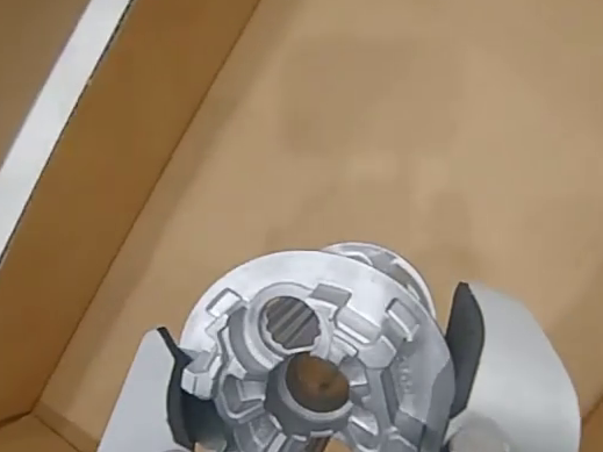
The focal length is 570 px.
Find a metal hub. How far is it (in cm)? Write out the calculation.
Pixel: (317, 354)
Edges: (215, 409), (447, 351)
Apparent size = √((447 - 215)² + (409 - 351)²) = 239 px
Actual size ≈ 4.8 cm
Distance = focal length · actual size / apparent size = 570 · 4.8 / 239 = 11.4 cm
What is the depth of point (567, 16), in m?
0.21
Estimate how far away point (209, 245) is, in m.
0.24
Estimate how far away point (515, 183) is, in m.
0.22
